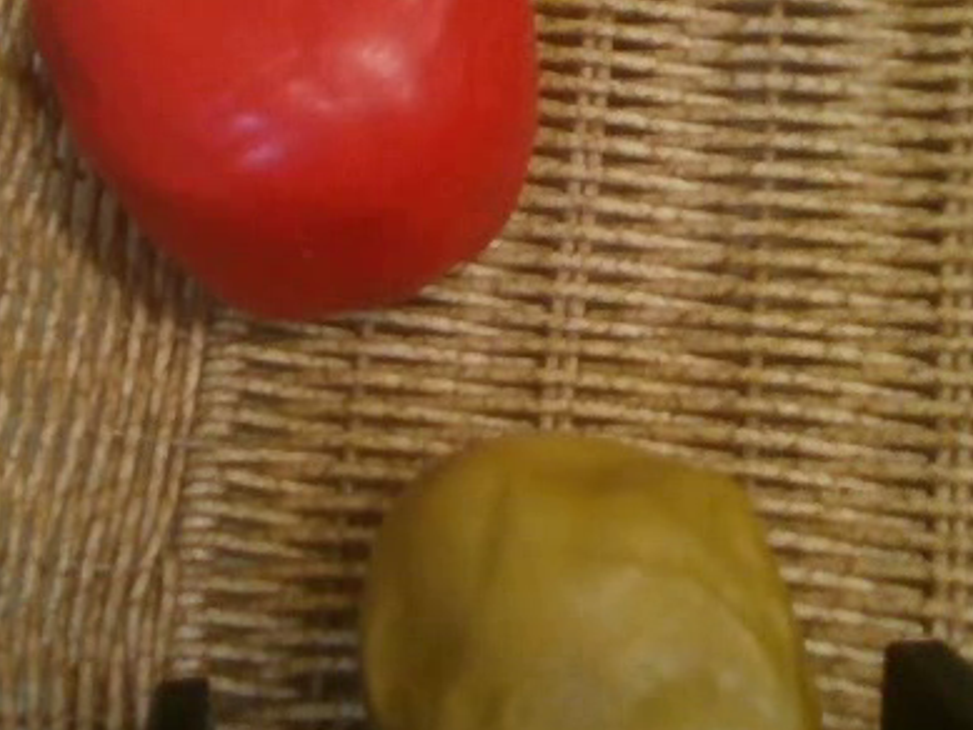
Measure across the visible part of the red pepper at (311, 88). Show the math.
Physical size ≈ 6.7 cm
Edge pixels: (53, 88), (534, 88)
Apparent size = 534 - 53 = 481 px
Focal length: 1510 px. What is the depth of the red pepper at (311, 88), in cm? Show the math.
Distance from the camera = focal length · physical size / apparent size = 1510 · 6.7 / 481 = 21.0 cm
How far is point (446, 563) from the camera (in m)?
0.199
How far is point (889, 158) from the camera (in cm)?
23.7
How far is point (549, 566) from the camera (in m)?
0.192
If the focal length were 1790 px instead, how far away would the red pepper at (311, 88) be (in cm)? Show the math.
Distance from the camera = focal length · physical size / apparent size = 1790 · 6.7 / 481 = 24.9 cm
